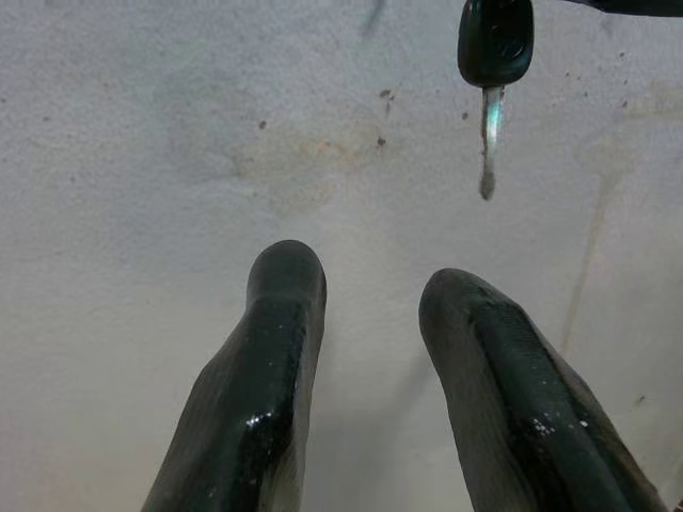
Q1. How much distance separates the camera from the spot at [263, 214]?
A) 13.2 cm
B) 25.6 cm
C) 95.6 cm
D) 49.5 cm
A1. B

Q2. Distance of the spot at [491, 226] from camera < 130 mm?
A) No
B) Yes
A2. A

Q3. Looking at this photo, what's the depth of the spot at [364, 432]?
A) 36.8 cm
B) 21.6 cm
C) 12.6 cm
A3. A

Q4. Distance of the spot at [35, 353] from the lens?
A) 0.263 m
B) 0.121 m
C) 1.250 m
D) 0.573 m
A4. A

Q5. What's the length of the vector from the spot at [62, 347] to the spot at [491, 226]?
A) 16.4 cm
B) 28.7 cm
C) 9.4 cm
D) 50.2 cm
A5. B

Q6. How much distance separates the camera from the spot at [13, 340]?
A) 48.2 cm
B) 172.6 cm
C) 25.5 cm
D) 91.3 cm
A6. C

